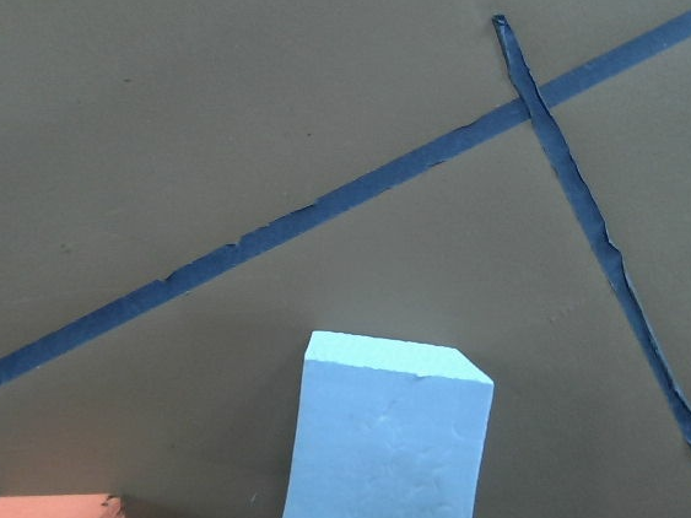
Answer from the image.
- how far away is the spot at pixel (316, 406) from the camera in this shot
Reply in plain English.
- Roughly 6.7 inches.
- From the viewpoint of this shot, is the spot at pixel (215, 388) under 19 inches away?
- Yep.
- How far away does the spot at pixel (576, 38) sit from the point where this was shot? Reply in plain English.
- The camera is 9.0 inches from the spot at pixel (576, 38).
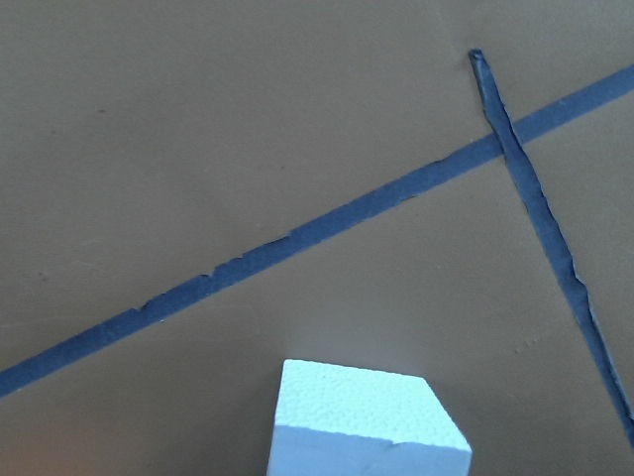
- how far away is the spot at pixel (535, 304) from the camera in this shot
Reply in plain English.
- Roughly 7.6 inches.
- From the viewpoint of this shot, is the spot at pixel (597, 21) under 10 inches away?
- Yep.
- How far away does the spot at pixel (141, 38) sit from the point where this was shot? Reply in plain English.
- The camera is 7.2 inches from the spot at pixel (141, 38).
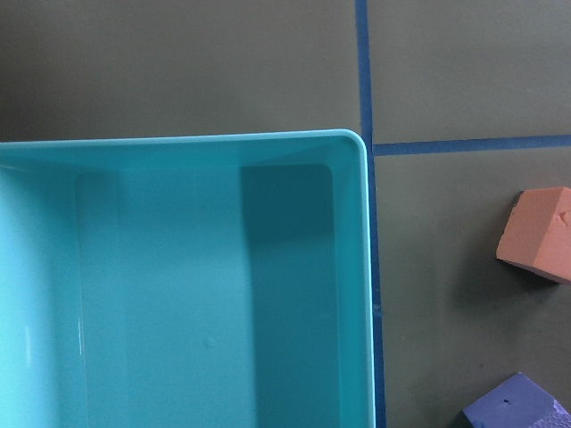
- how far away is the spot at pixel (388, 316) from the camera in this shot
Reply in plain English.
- Roughly 14.1 inches.
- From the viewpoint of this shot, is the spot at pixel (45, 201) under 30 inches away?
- Yep.
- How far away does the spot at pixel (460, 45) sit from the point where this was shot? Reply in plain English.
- The camera is 13.7 inches from the spot at pixel (460, 45).
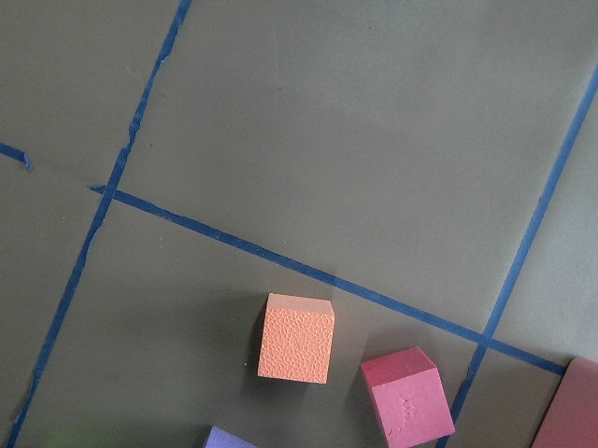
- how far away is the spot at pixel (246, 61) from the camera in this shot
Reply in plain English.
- Roughly 16.4 inches.
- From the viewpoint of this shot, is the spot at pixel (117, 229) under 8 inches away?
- Nope.
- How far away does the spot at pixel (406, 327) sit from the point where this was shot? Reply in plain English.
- The camera is 16.8 inches from the spot at pixel (406, 327).
